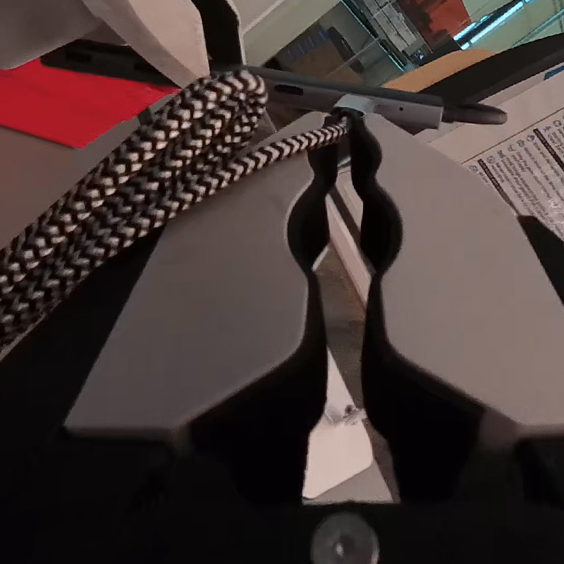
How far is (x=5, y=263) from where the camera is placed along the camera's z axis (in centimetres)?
8.8

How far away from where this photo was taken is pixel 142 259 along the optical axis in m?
0.092

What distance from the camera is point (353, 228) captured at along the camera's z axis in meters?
0.480

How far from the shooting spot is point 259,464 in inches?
3.21

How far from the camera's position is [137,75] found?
16.7cm

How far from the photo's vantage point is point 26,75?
38.8cm

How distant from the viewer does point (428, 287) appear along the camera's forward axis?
8.2 centimetres
